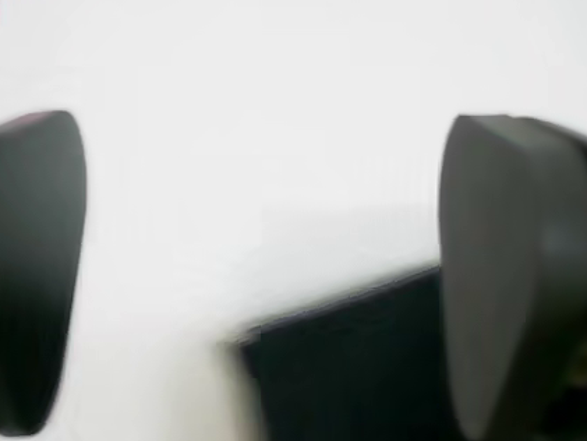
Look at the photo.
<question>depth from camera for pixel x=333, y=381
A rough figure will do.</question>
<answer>28cm.</answer>
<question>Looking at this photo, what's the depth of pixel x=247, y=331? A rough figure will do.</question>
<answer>29cm.</answer>
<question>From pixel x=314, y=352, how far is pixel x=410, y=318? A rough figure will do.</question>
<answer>4cm.</answer>
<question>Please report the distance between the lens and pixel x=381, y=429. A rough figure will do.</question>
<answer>27cm.</answer>
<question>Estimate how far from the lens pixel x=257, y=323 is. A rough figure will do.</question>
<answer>29cm.</answer>
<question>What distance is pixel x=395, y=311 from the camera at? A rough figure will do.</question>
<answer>27cm.</answer>
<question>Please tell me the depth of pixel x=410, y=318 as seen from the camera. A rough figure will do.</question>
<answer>27cm.</answer>
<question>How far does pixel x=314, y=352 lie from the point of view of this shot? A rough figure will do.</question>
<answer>28cm.</answer>
